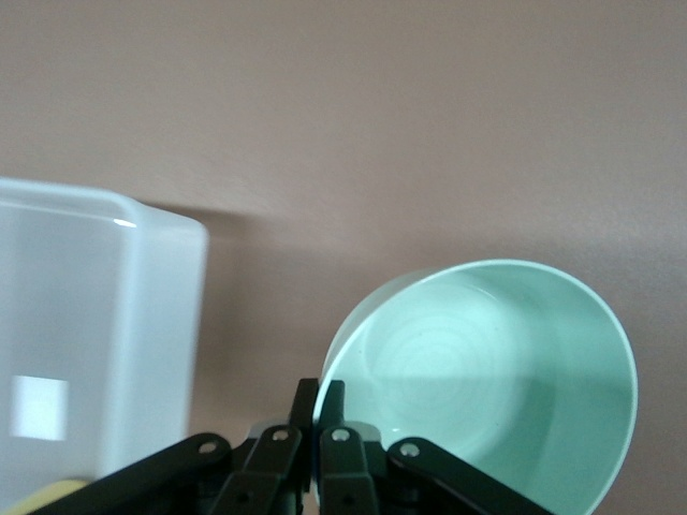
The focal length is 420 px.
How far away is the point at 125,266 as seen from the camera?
0.934 feet

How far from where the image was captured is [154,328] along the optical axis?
22.8cm

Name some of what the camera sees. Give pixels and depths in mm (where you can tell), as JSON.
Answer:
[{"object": "clear plastic rectangular bin", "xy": [92, 333]}, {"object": "bowl", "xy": [488, 376], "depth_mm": 192}, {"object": "small yellow cup", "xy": [43, 499]}]

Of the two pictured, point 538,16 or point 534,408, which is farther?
point 538,16

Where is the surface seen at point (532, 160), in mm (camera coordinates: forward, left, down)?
(264, -119, -65)

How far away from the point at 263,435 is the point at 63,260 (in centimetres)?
24.7

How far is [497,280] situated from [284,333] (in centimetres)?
15.4

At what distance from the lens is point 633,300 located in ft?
0.865

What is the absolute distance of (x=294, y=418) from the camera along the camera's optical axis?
130 millimetres

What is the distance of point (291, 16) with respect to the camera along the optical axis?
0.269 metres

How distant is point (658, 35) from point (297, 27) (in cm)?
22.5

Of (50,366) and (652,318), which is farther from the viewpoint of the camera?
(50,366)

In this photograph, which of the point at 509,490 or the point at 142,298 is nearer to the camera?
the point at 509,490

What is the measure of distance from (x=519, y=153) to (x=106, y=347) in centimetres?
30.7

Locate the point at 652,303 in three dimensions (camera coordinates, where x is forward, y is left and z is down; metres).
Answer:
(0.263, -0.195, 0.026)

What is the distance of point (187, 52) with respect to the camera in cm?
27.4

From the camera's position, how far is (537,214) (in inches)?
10.44

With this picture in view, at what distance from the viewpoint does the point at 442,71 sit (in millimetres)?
265
